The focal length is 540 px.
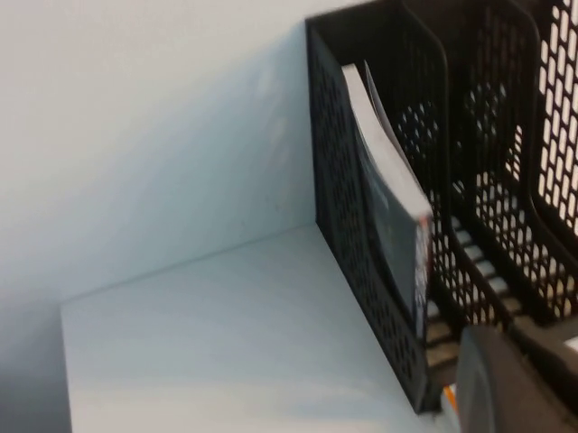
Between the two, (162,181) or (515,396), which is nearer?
(515,396)

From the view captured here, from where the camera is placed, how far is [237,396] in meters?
0.556

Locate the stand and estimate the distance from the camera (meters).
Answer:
[360,270], 0.571 meters

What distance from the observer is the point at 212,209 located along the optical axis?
25.32 inches

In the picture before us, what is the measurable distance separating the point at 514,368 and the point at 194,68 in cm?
46.1

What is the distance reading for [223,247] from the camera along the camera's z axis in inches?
27.36

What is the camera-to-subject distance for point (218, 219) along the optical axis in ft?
2.156

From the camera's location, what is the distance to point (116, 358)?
0.599m

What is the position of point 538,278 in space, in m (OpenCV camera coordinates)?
(0.264, 0.057, 0.574)

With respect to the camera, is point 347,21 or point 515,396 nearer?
point 515,396

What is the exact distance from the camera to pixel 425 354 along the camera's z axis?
46.1 centimetres

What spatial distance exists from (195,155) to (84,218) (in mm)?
139

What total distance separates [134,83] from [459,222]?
1.335ft

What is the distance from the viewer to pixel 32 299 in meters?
0.649

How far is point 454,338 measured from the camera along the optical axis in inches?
21.66

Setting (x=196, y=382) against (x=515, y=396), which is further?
(x=196, y=382)

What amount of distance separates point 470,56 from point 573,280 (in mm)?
261

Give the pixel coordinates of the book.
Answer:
(396, 207)

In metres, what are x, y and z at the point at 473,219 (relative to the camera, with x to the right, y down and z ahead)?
(0.222, -0.005, 0.648)
